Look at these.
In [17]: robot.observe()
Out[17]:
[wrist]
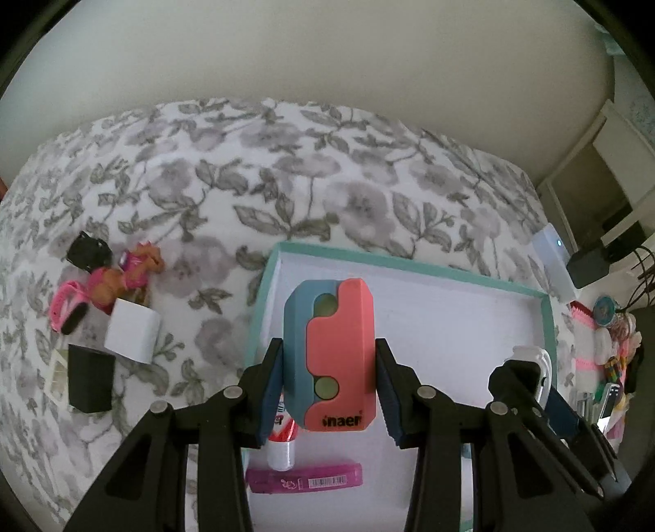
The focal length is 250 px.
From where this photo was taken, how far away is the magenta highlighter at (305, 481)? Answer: The distance between the lens and the magenta highlighter at (305, 481) is 13 cm.
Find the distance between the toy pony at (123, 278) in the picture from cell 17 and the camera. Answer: Measured from the camera, the toy pony at (123, 278) in the picture from cell 17 is 16 cm away.
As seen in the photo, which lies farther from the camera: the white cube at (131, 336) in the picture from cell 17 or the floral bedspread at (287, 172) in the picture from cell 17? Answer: Given the white cube at (131, 336) in the picture from cell 17 and the floral bedspread at (287, 172) in the picture from cell 17, the farther one from the lens is the floral bedspread.
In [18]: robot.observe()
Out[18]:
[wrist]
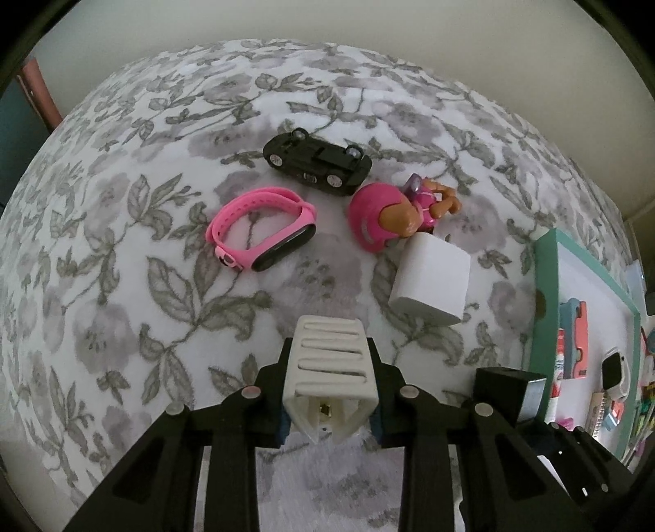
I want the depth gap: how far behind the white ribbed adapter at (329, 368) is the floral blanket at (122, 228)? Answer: The additional distance from the camera to the floral blanket at (122, 228), beyond the white ribbed adapter at (329, 368), is 7 cm.
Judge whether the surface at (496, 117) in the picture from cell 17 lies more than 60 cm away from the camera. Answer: no
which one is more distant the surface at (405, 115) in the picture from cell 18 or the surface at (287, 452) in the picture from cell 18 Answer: Comparing the surface at (287, 452) in the picture from cell 18 and the surface at (405, 115) in the picture from cell 18, the more distant object is the surface at (405, 115) in the picture from cell 18.
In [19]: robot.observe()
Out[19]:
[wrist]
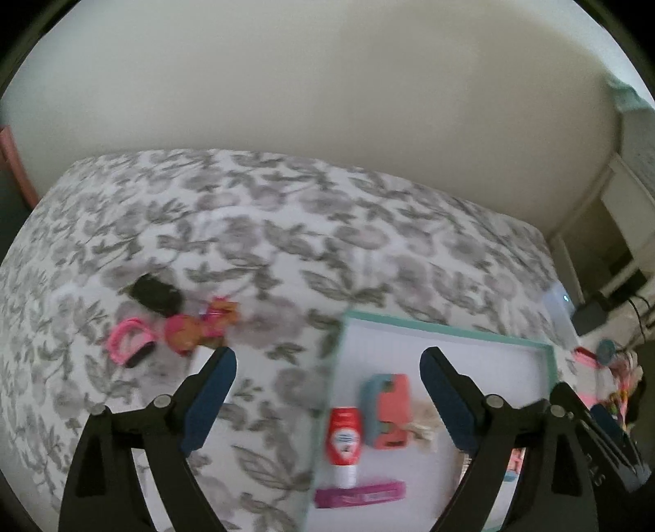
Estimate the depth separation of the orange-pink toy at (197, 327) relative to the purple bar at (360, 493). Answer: Measured from the camera, the orange-pink toy at (197, 327) sits behind the purple bar at (360, 493) by 5 cm.
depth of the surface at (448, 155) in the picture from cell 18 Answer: The z-distance from the camera to the surface at (448, 155) in the picture from cell 18 is 19 cm.
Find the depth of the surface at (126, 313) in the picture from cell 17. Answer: By my estimate, the surface at (126, 313) in the picture from cell 17 is 15 cm from the camera.
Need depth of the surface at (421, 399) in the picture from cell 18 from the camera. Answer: The surface at (421, 399) in the picture from cell 18 sits 7 cm from the camera.
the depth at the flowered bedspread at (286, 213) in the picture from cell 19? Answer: The z-distance from the camera to the flowered bedspread at (286, 213) in the picture from cell 19 is 33 cm.
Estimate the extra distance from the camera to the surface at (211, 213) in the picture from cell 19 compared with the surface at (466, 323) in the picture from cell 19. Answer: The depth of the surface at (211, 213) in the picture from cell 19 exceeds that of the surface at (466, 323) in the picture from cell 19 by 5 cm.
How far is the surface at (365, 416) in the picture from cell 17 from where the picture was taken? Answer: The camera depth at the surface at (365, 416) in the picture from cell 17 is 9 cm.
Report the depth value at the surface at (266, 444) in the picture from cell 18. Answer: Looking through the camera, the surface at (266, 444) in the picture from cell 18 is about 7 cm away.
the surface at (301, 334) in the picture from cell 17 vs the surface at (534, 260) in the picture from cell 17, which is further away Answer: Of the surface at (301, 334) in the picture from cell 17 and the surface at (534, 260) in the picture from cell 17, the one with the larger depth is the surface at (534, 260) in the picture from cell 17.
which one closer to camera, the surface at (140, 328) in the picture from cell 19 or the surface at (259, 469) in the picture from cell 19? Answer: Of the surface at (140, 328) in the picture from cell 19 and the surface at (259, 469) in the picture from cell 19, the one in front from the camera's view is the surface at (259, 469) in the picture from cell 19.
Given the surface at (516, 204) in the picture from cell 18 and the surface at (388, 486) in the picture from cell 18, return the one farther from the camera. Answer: Given the surface at (516, 204) in the picture from cell 18 and the surface at (388, 486) in the picture from cell 18, the farther one from the lens is the surface at (516, 204) in the picture from cell 18.
